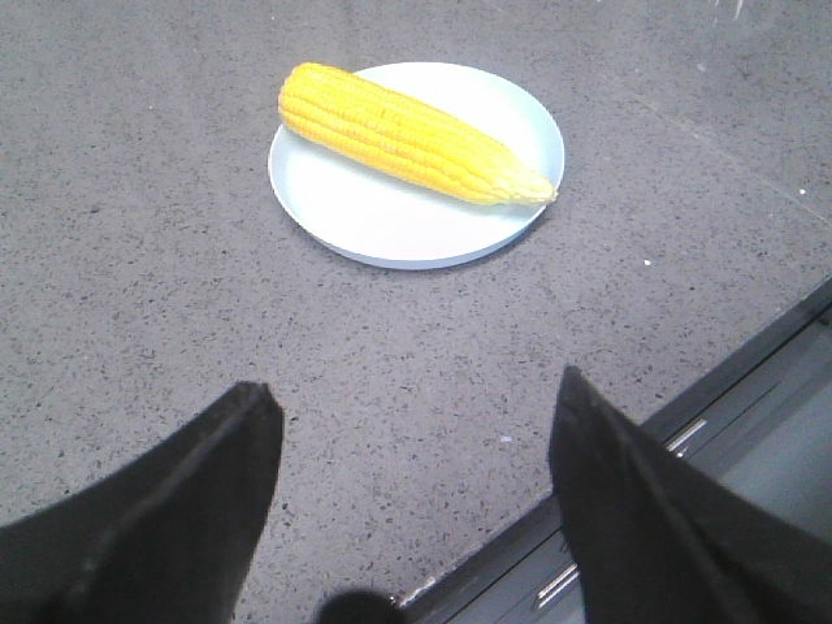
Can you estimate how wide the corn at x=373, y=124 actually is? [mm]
Just about 44mm.
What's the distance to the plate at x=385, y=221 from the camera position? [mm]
About 381mm from the camera.
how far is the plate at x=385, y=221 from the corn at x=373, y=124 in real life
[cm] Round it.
6cm
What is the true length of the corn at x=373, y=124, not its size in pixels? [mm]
It's 179mm long.
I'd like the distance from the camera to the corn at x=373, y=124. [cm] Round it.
37cm or so.
